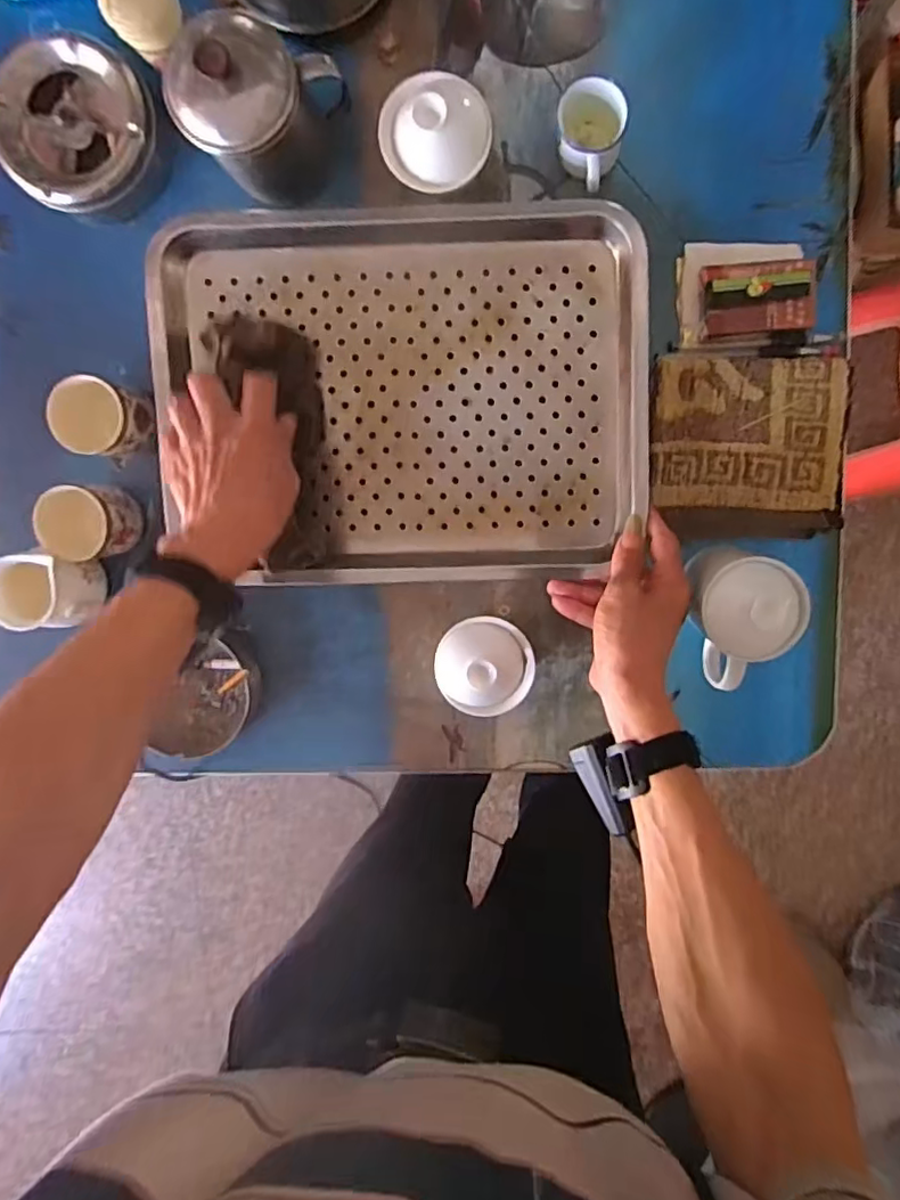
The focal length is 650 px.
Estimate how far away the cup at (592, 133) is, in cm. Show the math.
Endpoints: (604, 78), (575, 178)
Actual size ≈ 8.0 cm
Size in the image = √((604 − 575)² + (178 − 78)²) = 104 px
Distance from the camera = focal length × actual size ÷ size in the image = 650 × 8.0 ÷ 104 = 50.0 cm
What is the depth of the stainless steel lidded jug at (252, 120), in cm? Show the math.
Endpoints: (160, 65), (334, 155)
Actual size ≈ 14.2 cm
Size in the image = √((334 − 160)² + (155 − 65)²) = 196 px
Distance from the camera = focal length × actual size ÷ size in the image = 650 × 14.2 ÷ 196 = 47.1 cm
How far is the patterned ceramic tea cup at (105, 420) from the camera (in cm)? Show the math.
Endpoints: (44, 415), (153, 415)
Actual size ≈ 8.9 cm
Size in the image = 153 − 44 = 109 px
Distance from the camera = focal length × actual size ÷ size in the image = 650 × 8.9 ÷ 109 = 53.1 cm
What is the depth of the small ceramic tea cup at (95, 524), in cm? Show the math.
Endpoints: (31, 523), (145, 523)
Actual size ≈ 9.5 cm
Size in the image = 145 − 31 = 114 px
Distance from the camera = focal length × actual size ÷ size in the image = 650 × 9.5 ÷ 114 = 54.2 cm
